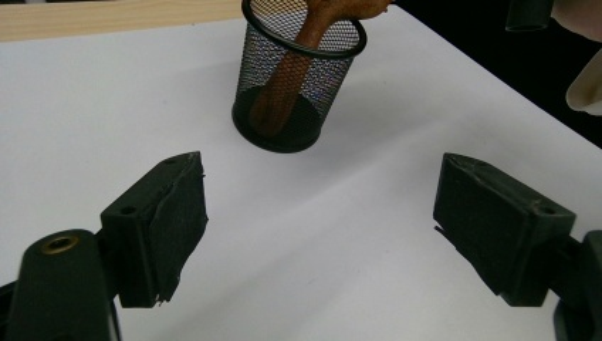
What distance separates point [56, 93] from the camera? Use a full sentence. Point [56, 93] has a depth from the camera of 24.0 cm.
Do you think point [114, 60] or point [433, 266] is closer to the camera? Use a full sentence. The nearer to the camera, of point [114, 60] and point [433, 266], is point [433, 266].
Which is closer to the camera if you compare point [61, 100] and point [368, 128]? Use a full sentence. Of the two, point [61, 100] and point [368, 128], the one nearest the camera is point [61, 100].
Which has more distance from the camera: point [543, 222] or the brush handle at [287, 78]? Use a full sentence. Of the brush handle at [287, 78] and point [543, 222], the one with the larger depth is the brush handle at [287, 78].
